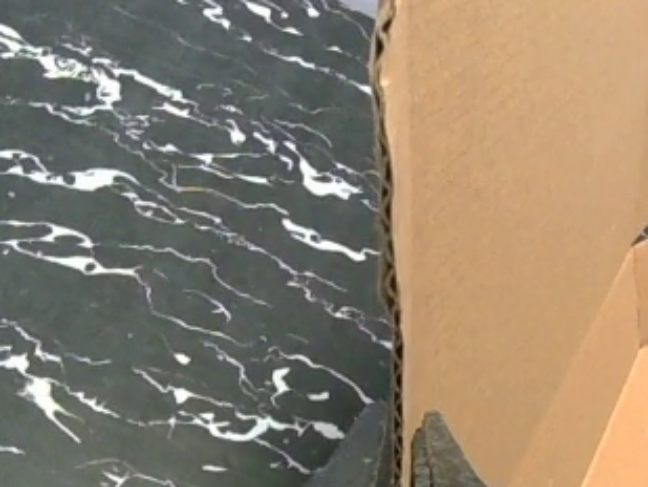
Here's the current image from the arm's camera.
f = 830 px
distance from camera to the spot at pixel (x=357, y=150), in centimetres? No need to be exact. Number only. 57
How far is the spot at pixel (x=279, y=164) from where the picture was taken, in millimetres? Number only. 523
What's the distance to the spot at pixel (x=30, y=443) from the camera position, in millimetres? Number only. 338
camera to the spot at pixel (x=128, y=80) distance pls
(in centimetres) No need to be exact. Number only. 53
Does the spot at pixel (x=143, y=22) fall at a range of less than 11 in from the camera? no
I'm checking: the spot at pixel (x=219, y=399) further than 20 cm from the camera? yes
